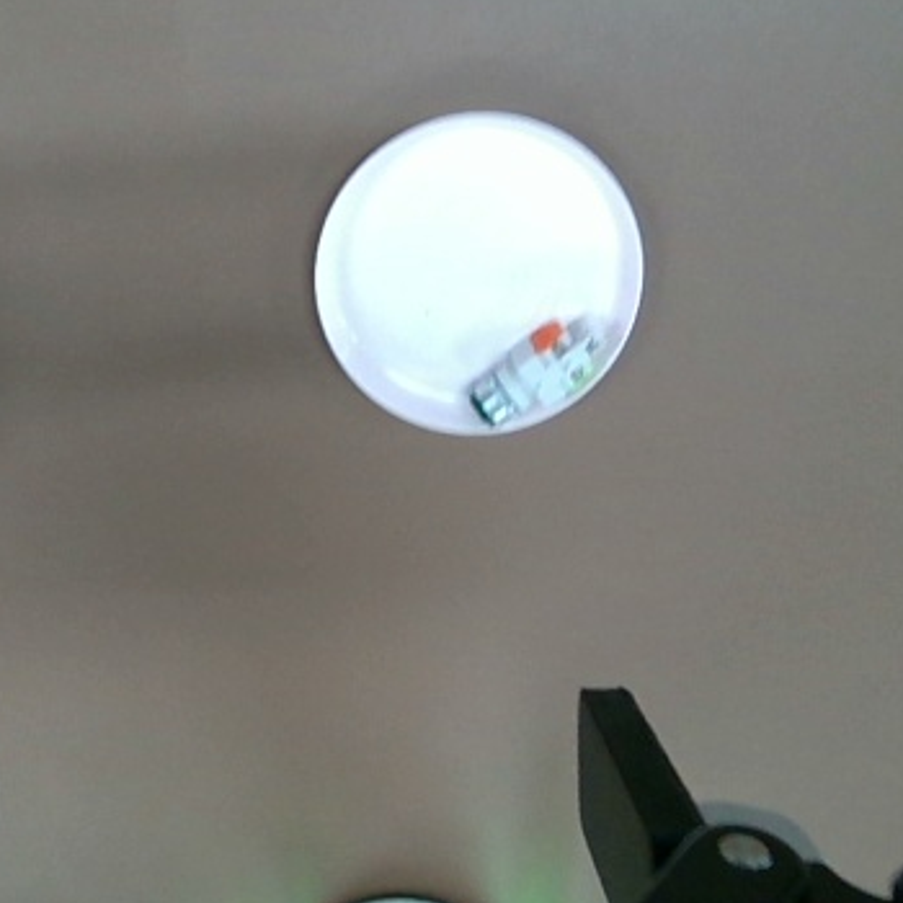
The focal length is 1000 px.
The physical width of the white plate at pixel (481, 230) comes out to 185 millimeters.
